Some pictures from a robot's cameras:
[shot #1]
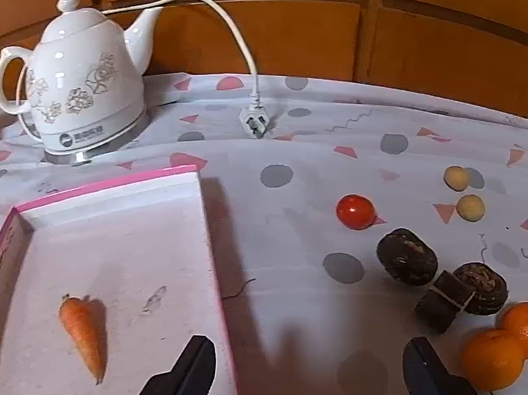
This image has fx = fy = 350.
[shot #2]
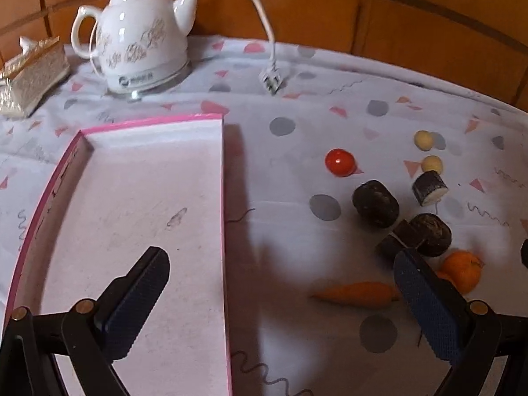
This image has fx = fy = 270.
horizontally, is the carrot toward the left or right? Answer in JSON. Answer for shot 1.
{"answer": "left"}
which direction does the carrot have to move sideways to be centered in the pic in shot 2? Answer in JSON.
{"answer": "left"}
